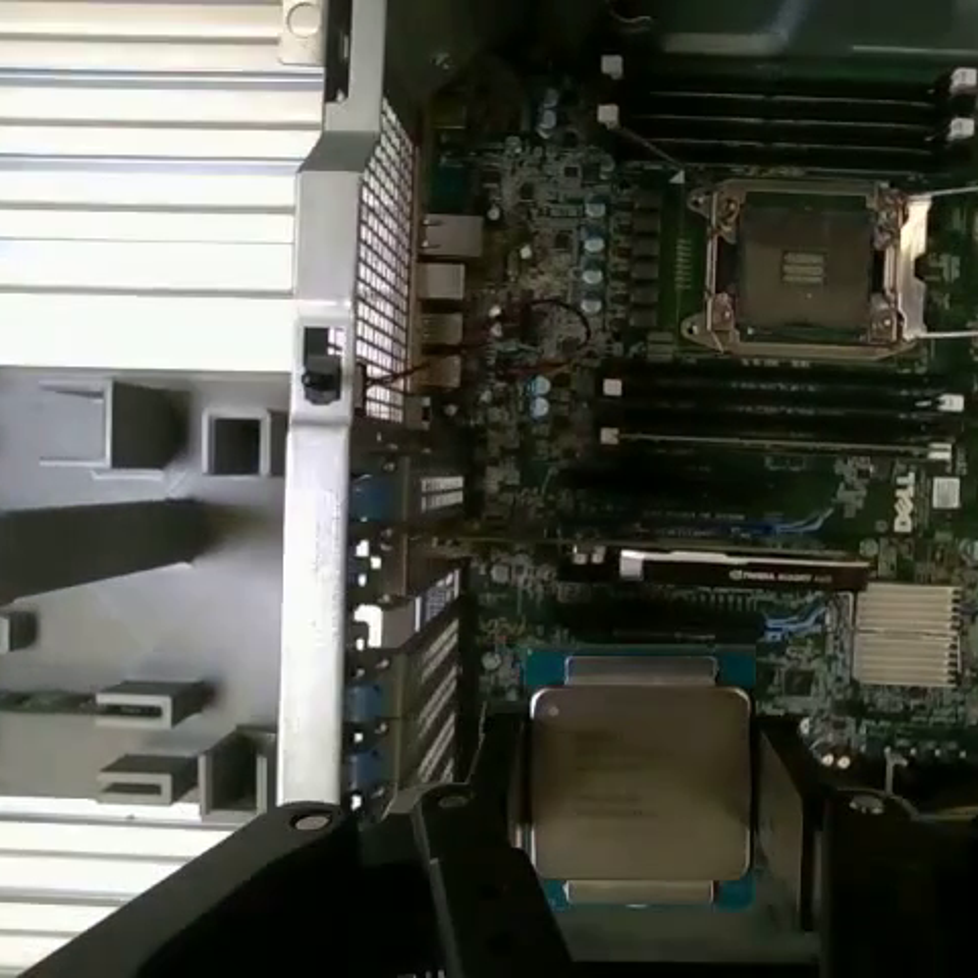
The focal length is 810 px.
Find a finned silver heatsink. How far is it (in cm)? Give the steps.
Position in the image: (909, 622)
Endpoints: (853, 632), (957, 637)
Size in pixels = sqrt((957 - 853)^2 + (637 - 632)^2) = 104 px
Real size ≈ 4.6 cm
Depth = focal length * real size / size in pixels = 810 * 4.6 / 104 = 35.8 cm
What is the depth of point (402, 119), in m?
0.299
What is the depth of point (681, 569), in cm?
28.8
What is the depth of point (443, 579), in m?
0.314
